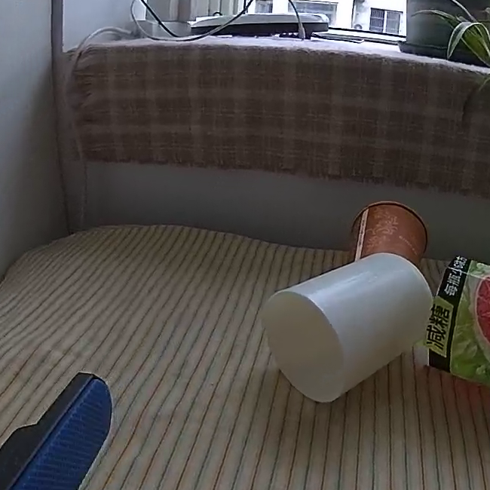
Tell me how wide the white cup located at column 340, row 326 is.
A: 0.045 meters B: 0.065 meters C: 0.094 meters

B

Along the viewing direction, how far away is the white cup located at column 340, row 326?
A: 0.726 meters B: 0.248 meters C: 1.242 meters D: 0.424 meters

B

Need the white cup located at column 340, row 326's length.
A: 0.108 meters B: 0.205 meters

A

